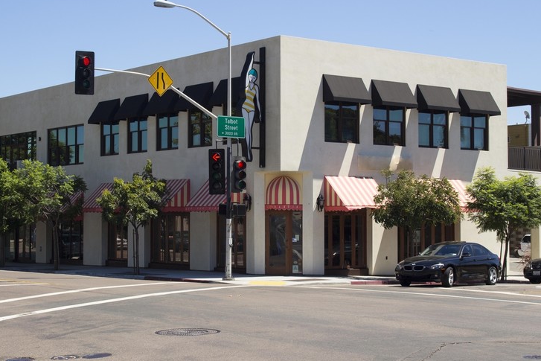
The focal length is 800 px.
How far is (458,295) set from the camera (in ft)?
75.9

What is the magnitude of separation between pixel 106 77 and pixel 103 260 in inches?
359

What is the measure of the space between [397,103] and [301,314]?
1843 centimetres

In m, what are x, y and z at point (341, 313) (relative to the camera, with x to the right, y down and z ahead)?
(1.50, 2.80, 16.94)

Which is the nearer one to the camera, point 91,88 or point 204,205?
point 91,88

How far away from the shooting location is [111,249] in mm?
39643

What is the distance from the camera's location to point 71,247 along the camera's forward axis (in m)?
42.2

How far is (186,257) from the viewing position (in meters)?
35.6

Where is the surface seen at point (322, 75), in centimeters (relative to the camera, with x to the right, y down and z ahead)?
(211, -424, 3233)

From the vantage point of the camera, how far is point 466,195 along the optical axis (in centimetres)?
3520

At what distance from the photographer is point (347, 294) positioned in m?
22.5

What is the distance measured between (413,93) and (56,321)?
892 inches

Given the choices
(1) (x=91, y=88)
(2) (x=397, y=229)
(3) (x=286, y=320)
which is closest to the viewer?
(3) (x=286, y=320)

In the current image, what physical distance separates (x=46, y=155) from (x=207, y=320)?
3074 cm

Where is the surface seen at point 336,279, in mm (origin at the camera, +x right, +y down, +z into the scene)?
(2503, 3743, 30407)

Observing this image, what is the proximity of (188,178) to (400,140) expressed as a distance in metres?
9.41

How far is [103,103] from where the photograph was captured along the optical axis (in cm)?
3935

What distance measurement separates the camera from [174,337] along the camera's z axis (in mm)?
13336

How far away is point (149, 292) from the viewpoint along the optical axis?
22534 mm

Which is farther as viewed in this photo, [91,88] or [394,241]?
[394,241]

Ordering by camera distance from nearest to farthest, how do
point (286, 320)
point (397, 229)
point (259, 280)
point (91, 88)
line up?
1. point (286, 320)
2. point (91, 88)
3. point (259, 280)
4. point (397, 229)

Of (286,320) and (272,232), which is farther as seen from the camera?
(272,232)

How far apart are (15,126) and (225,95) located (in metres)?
19.2
